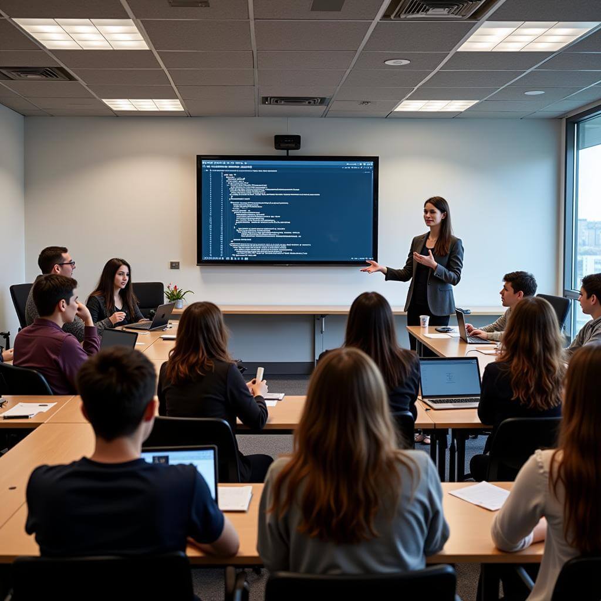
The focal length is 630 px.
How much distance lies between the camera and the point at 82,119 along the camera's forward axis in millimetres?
7023

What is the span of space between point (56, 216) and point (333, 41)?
13.7ft

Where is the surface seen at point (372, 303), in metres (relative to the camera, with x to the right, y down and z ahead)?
(0.30, 0.01, 2.58)

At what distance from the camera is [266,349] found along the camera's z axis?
7238mm

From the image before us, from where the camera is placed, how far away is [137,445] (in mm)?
1440

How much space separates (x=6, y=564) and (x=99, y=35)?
139 inches

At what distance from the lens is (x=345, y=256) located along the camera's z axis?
23.2ft

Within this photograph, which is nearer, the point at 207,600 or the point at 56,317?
the point at 207,600

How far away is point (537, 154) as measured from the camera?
7.18 m

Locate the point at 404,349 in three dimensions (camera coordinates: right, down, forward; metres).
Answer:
(0.46, 0.21, 2.74)

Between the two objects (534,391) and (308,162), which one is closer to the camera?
(534,391)

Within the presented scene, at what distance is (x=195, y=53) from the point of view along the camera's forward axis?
4.54m

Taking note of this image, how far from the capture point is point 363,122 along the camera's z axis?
7074 mm

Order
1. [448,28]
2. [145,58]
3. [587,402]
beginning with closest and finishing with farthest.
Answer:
[587,402] → [448,28] → [145,58]

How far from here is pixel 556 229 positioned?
725cm

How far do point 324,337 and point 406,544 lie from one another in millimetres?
5862

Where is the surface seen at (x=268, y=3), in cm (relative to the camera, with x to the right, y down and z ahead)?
(-18, -168, 356)

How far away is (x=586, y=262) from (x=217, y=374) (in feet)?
17.9

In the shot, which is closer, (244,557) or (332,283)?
(244,557)

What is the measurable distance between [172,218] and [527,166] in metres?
4.11

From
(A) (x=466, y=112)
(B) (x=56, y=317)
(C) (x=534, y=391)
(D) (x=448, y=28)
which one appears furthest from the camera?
(A) (x=466, y=112)

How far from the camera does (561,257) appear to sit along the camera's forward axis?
7.23 meters

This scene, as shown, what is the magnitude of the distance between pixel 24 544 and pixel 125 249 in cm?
572
